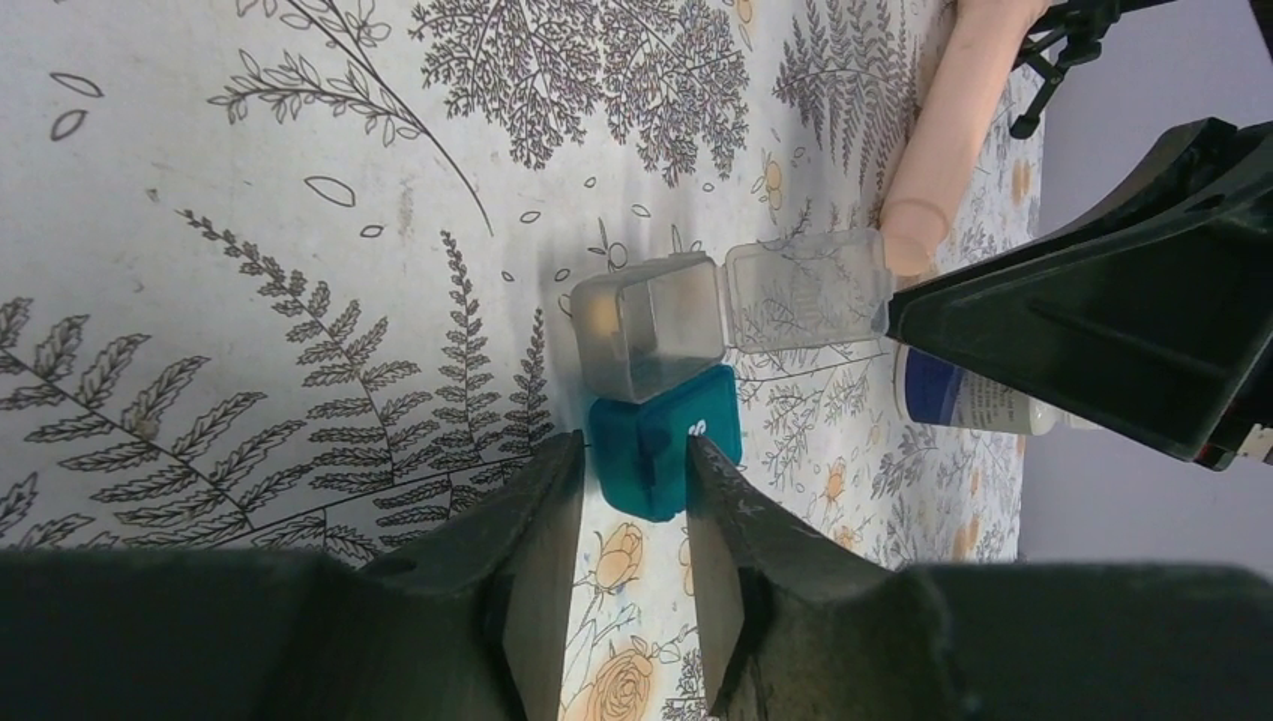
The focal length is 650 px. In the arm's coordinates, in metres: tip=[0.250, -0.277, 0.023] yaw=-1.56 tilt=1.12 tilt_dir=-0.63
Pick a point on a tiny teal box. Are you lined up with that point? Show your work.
Tiny teal box: at (638, 431)
Spot straight below the gripper: (630, 448)
Offset right in the image ≈ -0.004 m
Offset up in the image ≈ 0.005 m
Image right, in the arm's axes = (cos(yaw), sin(yaw)) = (cos(-1.56), sin(-1.56)) = (0.011, -1.000)
Image up, in the arm's axes = (-sin(yaw), cos(yaw)) = (1.000, 0.011)
Move = offset right × image right + offset up × image up = -0.004 × (0.011, -1.000) + 0.005 × (1.000, 0.011) = (0.005, 0.004) m
Goal = tip + move = (0.250, -0.277) + (0.005, 0.004) = (0.255, -0.273) m
Distance to move = √(0.005² + 0.004²) = 0.006 m
Lined up (within 0.02 m)? 0.006 < 0.02, so yes
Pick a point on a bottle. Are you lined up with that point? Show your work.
Bottle: at (947, 397)
Spot straight below the gripper: (630, 448)
Offset right in the image ≈ 0.222 m
Offset up in the image ≈ -0.005 m, after correcting for the viewing angle (in raw pixels, the point is above the landing spot)
Image right, in the arm's axes = (cos(yaw), sin(yaw)) = (cos(-1.56), sin(-1.56)) = (0.011, -1.000)
Image up, in the arm's axes = (-sin(yaw), cos(yaw)) = (1.000, 0.011)
Move = offset right × image right + offset up × image up = 0.222 × (0.011, -1.000) + (-0.005) × (1.000, 0.011) = (-0.003, -0.222) m
Goal = tip + move = (0.250, -0.277) + (-0.003, -0.222) = (0.247, -0.499) m
Distance to move = √((-0.003)² + (-0.222)²) = 0.222 m
Lined up (within 0.02 m)? 0.222 ≥ 0.02, so no
